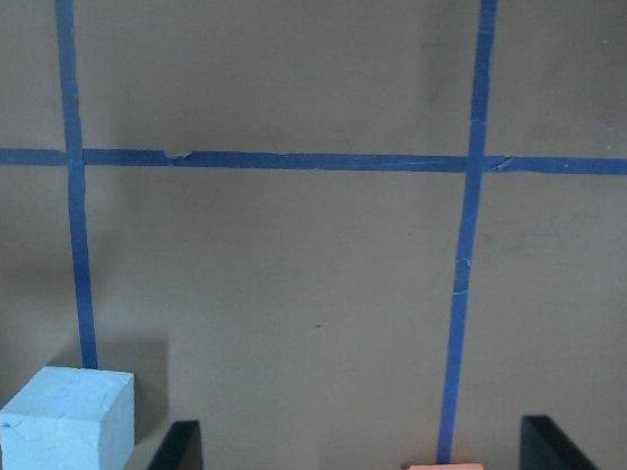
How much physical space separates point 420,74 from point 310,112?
0.069 m

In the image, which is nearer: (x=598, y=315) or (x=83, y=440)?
(x=83, y=440)

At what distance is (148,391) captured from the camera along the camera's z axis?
360 millimetres

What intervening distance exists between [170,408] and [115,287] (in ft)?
0.306

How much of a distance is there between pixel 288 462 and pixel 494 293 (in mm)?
187

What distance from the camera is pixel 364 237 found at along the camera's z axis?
33.4cm

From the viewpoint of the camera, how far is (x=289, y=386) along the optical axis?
1.178 ft

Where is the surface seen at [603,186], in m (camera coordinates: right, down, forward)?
(0.181, -0.030, 0.326)

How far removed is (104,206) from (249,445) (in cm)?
19.1

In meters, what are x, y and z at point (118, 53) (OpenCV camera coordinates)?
(-0.113, -0.105, 0.307)

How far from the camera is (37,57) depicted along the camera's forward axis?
0.307m

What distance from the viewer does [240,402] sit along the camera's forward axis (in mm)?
362

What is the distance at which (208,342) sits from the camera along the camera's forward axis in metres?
0.351

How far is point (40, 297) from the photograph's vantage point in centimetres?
34.3

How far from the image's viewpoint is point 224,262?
1.106 feet

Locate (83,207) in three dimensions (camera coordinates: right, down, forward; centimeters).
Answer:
(-14.3, -1.7, 32.8)

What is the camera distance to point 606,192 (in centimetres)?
32.7

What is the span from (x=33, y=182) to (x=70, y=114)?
0.049 metres

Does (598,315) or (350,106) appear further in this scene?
(598,315)

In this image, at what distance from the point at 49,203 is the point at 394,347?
0.240m

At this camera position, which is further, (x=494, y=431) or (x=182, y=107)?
(x=494, y=431)
